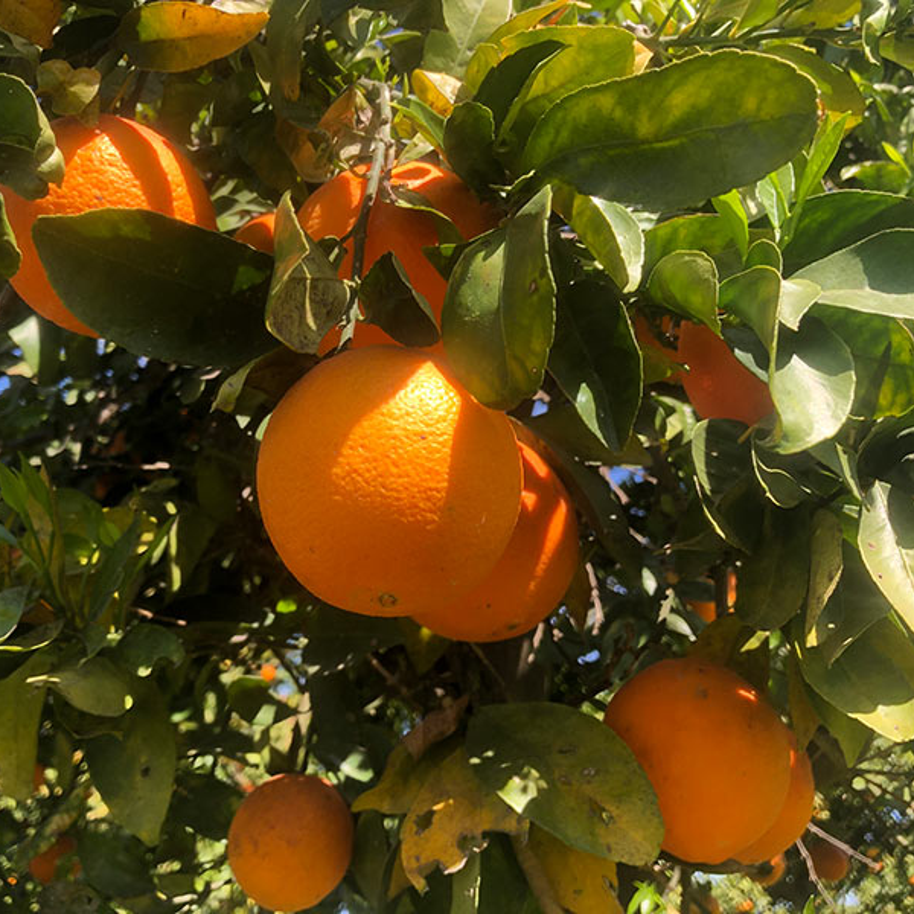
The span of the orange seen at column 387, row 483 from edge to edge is 8.0 cm.
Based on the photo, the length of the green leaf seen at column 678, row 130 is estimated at 8.8 cm.
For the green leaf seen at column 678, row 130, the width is 4.1 cm.
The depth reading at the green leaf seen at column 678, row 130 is 39.1 cm.
